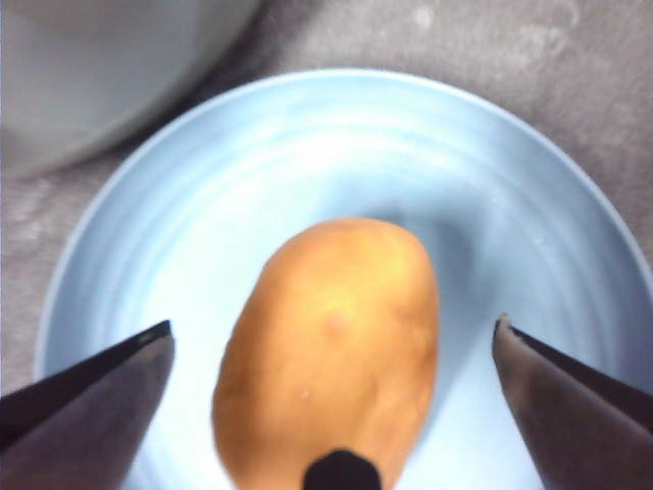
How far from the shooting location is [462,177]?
16.2 centimetres

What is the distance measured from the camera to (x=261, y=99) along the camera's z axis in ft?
0.527

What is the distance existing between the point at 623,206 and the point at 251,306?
132mm

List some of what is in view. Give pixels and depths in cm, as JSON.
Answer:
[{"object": "potato", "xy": [332, 348], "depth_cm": 11.0}, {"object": "plate", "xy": [307, 143], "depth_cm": 17.0}]

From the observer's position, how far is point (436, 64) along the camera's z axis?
0.176 metres

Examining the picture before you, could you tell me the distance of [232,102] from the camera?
16.0cm

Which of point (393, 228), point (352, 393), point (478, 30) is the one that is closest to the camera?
point (352, 393)

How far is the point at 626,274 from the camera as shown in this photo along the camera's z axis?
5.51 inches

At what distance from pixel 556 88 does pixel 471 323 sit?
0.091 metres

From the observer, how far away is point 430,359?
117 mm

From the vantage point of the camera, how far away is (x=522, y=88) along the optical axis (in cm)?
17.0

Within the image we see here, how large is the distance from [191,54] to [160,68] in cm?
1.6

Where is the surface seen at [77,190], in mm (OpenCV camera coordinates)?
(-108, -22, 195)

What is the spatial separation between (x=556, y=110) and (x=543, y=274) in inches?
2.38

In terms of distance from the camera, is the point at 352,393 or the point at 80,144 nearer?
the point at 352,393

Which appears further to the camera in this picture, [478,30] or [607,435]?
[478,30]

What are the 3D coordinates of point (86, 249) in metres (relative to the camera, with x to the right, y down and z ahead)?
(-0.089, 0.002, 0.167)

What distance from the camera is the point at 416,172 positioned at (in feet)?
0.546
